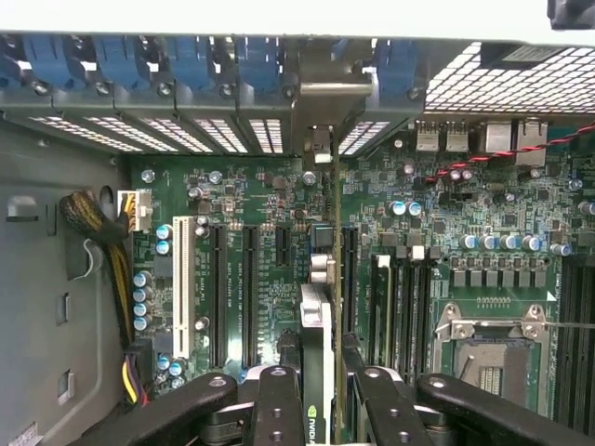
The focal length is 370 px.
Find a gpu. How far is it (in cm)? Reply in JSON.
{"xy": [318, 335], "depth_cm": 13.0}
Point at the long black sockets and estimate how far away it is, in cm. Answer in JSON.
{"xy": [249, 298], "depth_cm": 23.2}
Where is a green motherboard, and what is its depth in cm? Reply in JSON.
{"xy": [269, 187], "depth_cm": 23.1}
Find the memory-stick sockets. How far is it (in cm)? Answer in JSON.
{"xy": [400, 306], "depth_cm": 23.4}
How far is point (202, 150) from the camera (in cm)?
20.8
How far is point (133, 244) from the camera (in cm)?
23.1
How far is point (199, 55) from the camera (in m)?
0.11
